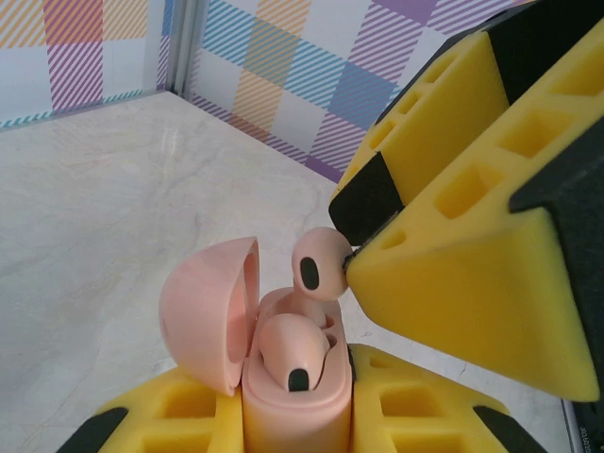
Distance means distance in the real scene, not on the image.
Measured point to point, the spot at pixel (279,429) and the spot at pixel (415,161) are 3 inches apart.
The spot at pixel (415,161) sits 4 inches from the camera.
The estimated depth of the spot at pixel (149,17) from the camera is 23 inches.
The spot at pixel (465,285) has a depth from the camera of 2 inches.
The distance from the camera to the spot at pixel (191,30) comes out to 26 inches.
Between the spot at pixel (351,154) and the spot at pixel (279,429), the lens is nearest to the spot at pixel (279,429).
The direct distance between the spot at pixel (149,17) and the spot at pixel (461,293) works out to 27 inches.
